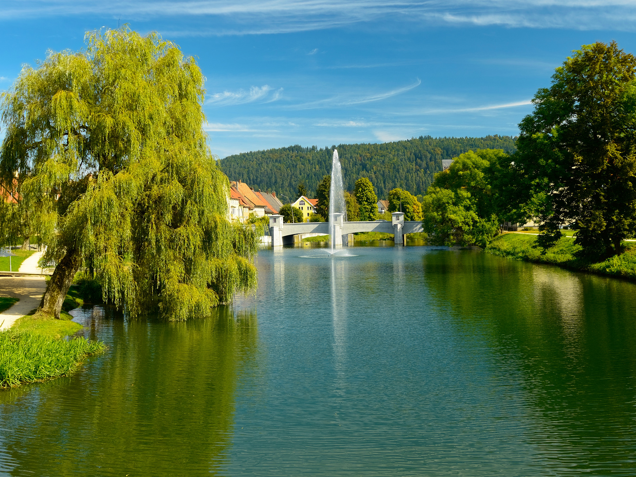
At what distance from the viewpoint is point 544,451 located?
373 inches

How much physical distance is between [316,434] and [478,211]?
56051 mm

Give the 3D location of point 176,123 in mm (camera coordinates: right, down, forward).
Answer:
(-5526, -4492, 21605)

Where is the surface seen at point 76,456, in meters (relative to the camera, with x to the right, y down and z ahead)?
(-4.29, 3.87, 9.84)

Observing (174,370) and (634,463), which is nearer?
(634,463)

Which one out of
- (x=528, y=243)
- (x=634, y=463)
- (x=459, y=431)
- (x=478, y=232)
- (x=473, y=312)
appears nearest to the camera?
(x=634, y=463)

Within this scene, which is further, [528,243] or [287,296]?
[528,243]

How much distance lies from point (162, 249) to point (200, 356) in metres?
5.33

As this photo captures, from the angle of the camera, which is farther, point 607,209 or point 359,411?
point 607,209

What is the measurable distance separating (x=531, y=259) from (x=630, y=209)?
1328cm

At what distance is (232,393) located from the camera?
1315 cm

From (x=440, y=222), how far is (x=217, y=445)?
5624cm

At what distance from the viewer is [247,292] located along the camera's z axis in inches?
956

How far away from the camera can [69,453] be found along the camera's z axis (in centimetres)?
992

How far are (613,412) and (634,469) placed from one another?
2.66m

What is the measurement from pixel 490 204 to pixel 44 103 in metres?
49.1

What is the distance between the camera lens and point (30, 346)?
49.6 ft

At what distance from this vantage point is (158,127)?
20143mm

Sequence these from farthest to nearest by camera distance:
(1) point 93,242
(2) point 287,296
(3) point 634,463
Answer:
(2) point 287,296
(1) point 93,242
(3) point 634,463

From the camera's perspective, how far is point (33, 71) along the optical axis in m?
19.8

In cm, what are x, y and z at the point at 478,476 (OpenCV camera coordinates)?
(256, 379, 865)

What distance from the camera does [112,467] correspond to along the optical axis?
372 inches

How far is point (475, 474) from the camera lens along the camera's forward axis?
8733mm
